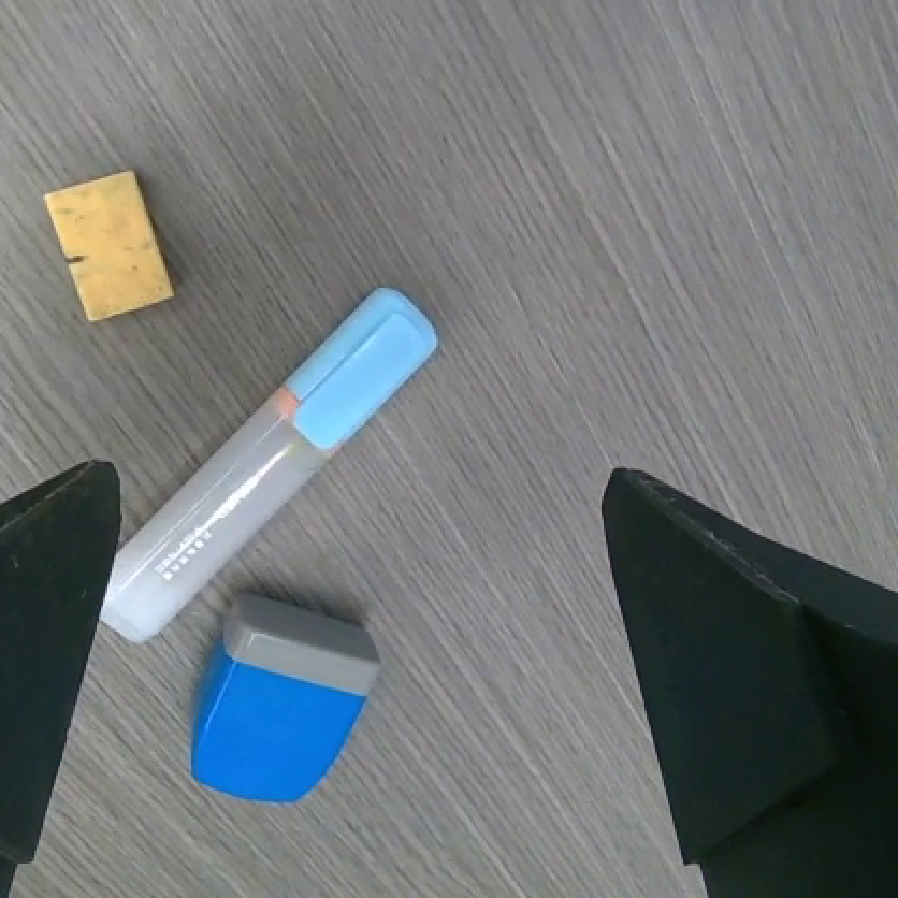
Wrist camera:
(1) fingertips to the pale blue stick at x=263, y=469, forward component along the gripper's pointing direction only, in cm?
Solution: 4.3 centimetres.
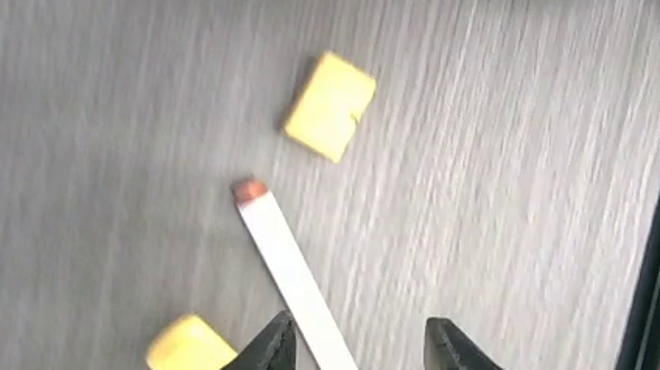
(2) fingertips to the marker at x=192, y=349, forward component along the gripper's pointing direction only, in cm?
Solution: 2.6 centimetres.
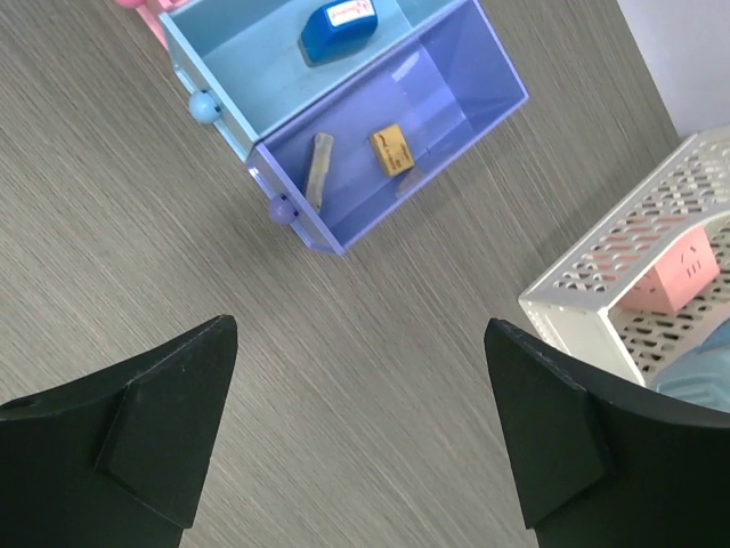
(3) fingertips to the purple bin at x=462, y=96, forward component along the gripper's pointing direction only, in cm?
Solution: 24.1 centimetres.
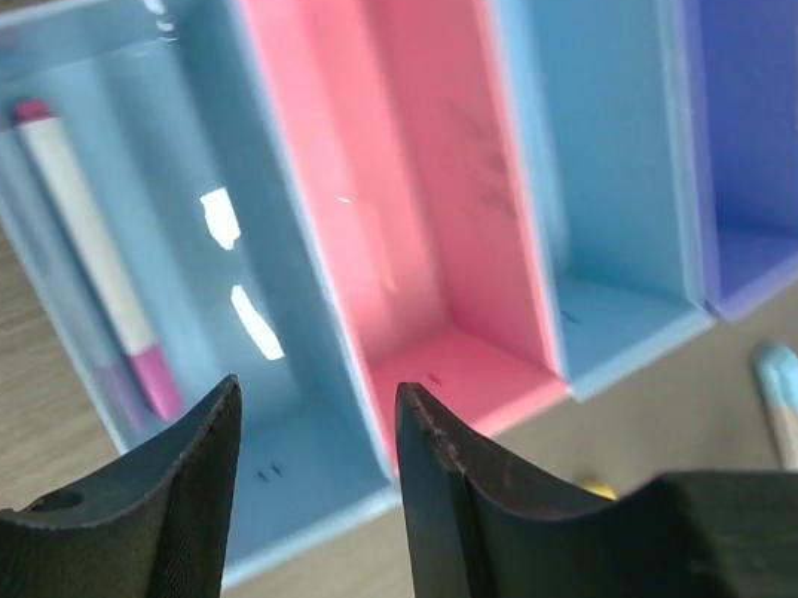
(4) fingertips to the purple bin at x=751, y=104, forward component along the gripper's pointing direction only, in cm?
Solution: 15.2 centimetres.
